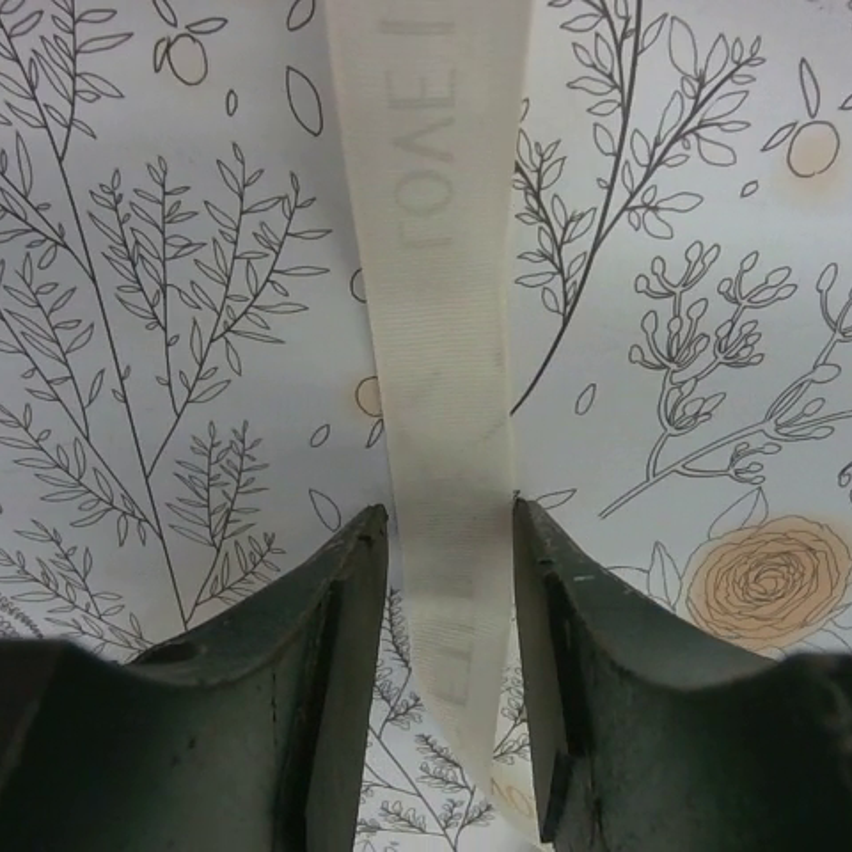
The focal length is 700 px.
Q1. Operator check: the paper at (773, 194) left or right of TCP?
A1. right

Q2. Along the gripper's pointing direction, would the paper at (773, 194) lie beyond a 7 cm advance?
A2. No.

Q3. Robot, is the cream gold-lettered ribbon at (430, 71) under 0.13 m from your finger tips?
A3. Yes.

